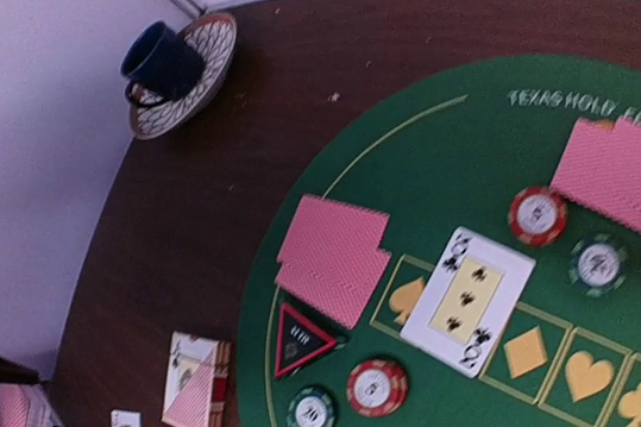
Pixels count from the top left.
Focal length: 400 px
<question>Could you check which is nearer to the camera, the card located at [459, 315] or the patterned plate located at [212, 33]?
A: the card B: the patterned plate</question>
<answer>A</answer>
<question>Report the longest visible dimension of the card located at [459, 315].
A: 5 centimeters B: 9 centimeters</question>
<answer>B</answer>
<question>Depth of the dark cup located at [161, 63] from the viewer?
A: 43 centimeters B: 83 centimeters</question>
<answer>A</answer>
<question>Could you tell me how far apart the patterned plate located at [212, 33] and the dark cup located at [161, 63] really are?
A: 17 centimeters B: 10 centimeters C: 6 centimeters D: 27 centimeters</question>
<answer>B</answer>
